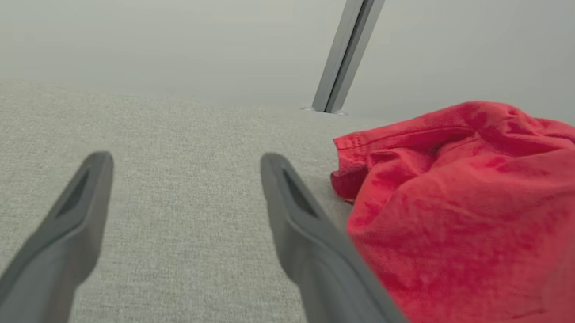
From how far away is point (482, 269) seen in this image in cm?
22.5

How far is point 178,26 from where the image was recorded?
0.66 meters

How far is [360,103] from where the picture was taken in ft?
2.72

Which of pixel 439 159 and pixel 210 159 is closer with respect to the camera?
pixel 439 159

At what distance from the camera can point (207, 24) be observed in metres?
0.67

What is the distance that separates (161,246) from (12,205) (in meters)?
0.11

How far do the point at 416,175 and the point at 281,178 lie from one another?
0.19 meters

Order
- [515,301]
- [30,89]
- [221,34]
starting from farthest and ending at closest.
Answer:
[221,34] → [30,89] → [515,301]

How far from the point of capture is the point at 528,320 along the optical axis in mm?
220

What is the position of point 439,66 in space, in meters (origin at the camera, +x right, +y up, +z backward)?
(0.285, 0.184, -0.810)

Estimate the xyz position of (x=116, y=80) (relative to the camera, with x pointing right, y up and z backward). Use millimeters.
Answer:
(-327, 157, -697)

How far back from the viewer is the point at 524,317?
219 mm

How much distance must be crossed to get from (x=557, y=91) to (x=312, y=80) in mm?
497

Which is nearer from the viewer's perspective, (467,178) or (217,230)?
(467,178)

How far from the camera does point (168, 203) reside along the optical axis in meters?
0.28

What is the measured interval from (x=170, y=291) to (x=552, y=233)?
196 mm

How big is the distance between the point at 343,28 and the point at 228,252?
1.902 ft

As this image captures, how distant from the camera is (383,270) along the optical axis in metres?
0.25

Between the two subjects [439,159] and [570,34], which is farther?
[570,34]

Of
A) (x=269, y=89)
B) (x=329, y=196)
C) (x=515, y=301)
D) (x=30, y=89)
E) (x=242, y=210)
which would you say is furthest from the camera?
(x=269, y=89)

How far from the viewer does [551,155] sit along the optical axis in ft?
0.76

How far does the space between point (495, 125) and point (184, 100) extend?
31.1cm

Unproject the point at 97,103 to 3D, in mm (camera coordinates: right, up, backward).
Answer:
(-203, 62, -385)
